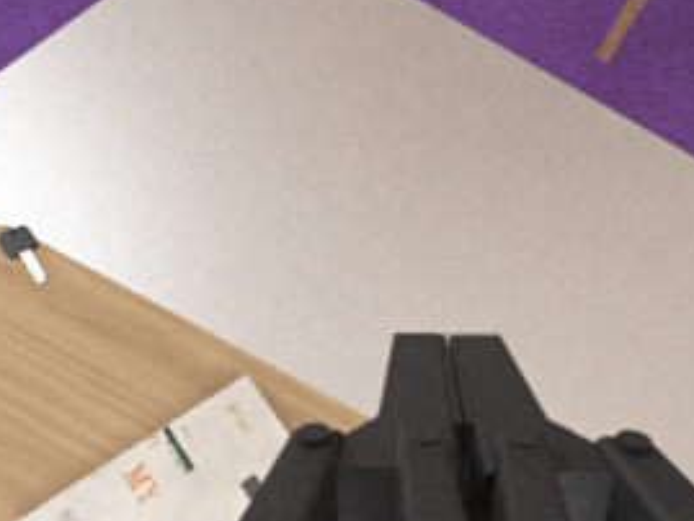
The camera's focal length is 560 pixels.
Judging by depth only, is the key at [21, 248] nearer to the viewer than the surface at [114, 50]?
yes
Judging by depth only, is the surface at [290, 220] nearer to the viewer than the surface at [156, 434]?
no
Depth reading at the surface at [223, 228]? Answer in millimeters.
~493 mm
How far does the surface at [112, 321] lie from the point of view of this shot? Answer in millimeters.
~442 mm
